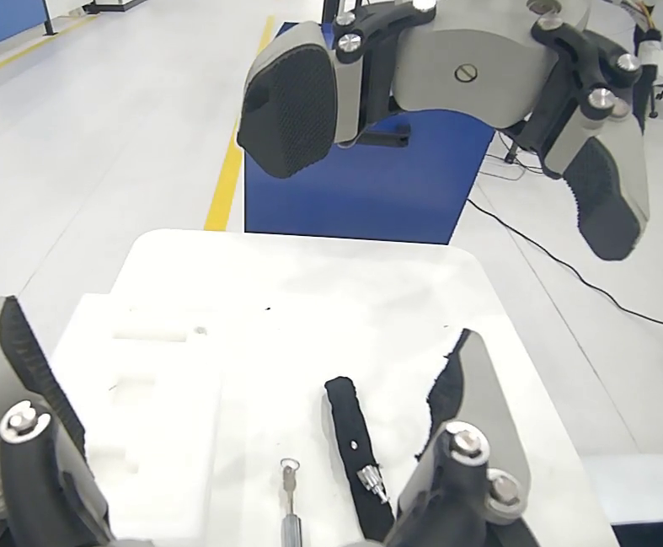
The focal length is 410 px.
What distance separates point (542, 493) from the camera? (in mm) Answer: 436 millimeters
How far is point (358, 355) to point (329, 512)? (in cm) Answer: 21.2 centimeters
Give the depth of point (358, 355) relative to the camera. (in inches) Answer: 21.6 inches
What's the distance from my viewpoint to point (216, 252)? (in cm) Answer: 67.3 centimeters
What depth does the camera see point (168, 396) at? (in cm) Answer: 40.8 centimeters
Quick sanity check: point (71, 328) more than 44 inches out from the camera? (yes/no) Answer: no
